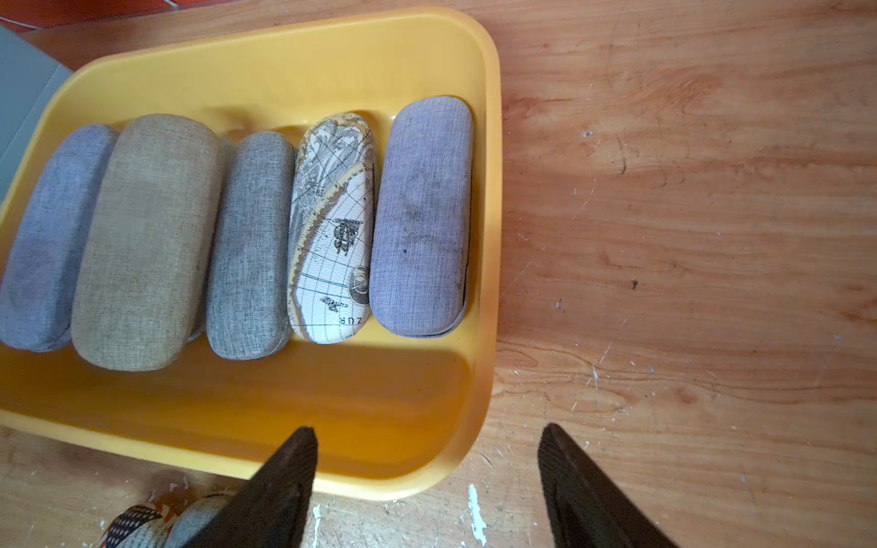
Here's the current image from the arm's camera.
Along the approach axis, how far is the map case seen at (332, 227) ahead of the jaws, in centimeters? Round it. Answer in JSON.
Answer: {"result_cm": 13}
Up or down from the gripper's aim in the wrist cam: how far to the map case seen at (332, 227), in centimeters? Round it. Answer in JSON. Use signs: + is up.
Answer: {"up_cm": 2}
Aligning with the tray seen at (492, 190). Lateral correction? Vertical correction, in centimeters? Round it. Answer in JSON. Positive means right and up.
Answer: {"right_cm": 3, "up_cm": 5}
Is the map case seen at (332, 227) located at the right of the gripper, in this picture? Answer in JSON.
Answer: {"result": false}
From the tips of the fingers, how far forward along the approach axis is the tray seen at (492, 190), in centimeters? Round it. Answer in JSON.
Answer: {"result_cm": 9}
